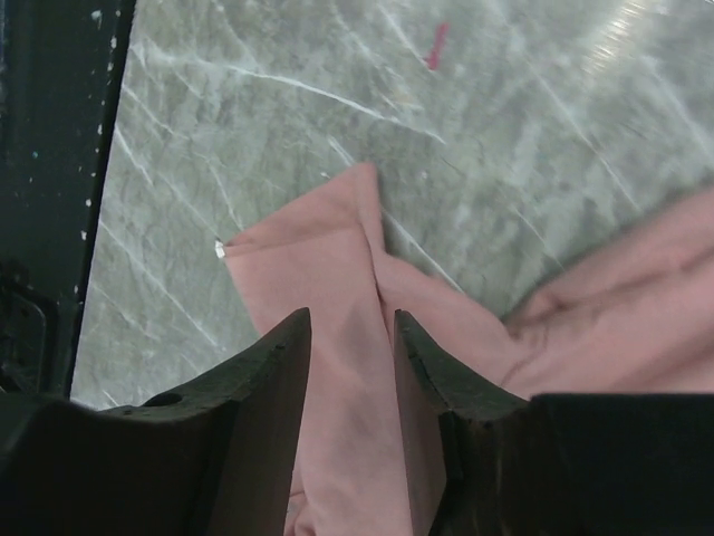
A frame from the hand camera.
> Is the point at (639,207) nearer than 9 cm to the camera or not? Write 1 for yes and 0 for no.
0
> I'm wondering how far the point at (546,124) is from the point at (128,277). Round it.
23 cm
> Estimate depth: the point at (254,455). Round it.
8 cm
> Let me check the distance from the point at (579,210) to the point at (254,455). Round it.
15 cm
